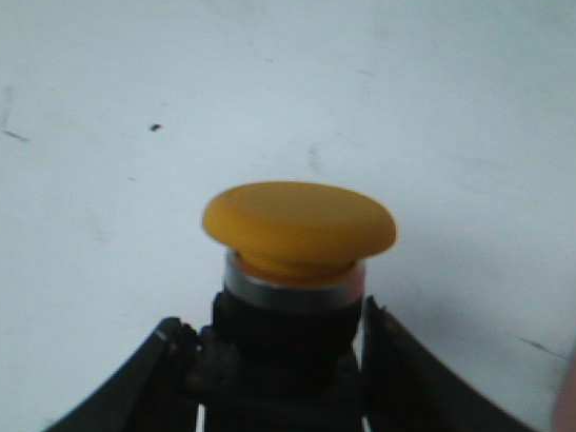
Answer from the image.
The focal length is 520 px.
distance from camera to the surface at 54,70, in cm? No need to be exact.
30 cm

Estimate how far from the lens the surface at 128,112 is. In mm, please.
300 mm

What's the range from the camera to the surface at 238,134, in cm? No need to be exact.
29 cm

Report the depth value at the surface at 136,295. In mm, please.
300 mm

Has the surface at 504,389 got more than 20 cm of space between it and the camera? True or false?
true

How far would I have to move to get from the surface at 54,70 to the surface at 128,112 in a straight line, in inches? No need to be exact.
2 in

